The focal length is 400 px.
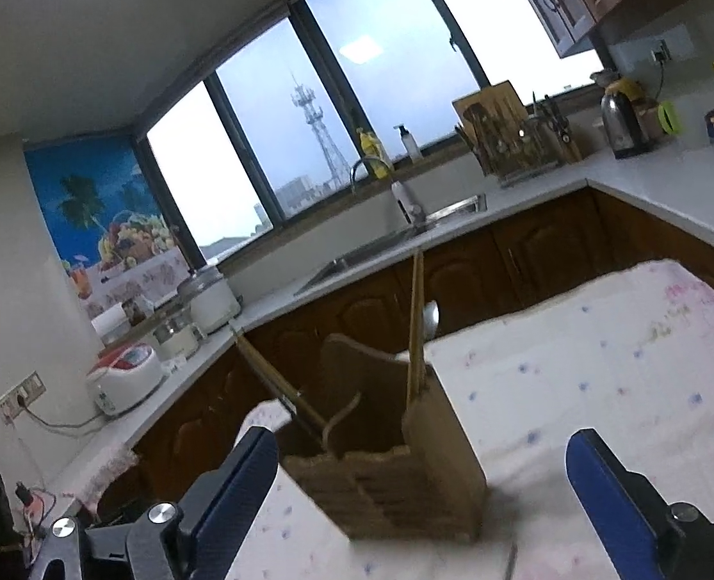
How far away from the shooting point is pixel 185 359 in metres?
1.62

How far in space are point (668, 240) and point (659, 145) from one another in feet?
2.25

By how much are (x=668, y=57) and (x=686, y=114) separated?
0.47 metres

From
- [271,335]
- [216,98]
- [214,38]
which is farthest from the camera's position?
[216,98]

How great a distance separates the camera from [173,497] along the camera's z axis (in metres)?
1.05

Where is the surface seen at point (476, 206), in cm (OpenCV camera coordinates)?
(45.1, -32.6, 144.0)

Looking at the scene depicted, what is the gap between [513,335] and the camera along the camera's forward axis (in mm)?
540

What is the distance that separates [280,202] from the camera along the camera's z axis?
2267 millimetres

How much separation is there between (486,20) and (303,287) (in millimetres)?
1646

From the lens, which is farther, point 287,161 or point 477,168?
point 287,161

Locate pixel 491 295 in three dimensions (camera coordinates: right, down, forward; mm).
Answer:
(466, 16, 1316)

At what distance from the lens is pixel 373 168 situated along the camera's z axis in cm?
183.6

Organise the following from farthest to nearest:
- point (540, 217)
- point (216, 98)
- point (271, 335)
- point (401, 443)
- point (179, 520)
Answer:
point (216, 98), point (271, 335), point (540, 217), point (401, 443), point (179, 520)

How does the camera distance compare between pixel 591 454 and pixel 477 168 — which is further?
pixel 477 168

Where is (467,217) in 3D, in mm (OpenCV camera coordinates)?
(387, -260, 1344)

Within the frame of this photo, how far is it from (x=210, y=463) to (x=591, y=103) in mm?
2232

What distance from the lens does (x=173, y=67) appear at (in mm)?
1944

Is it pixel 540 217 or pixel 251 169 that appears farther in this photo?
pixel 251 169

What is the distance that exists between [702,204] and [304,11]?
217.1 centimetres

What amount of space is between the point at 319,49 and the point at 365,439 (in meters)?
2.16

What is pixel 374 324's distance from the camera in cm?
147.3

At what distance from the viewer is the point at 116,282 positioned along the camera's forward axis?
192.4 centimetres

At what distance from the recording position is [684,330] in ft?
1.10
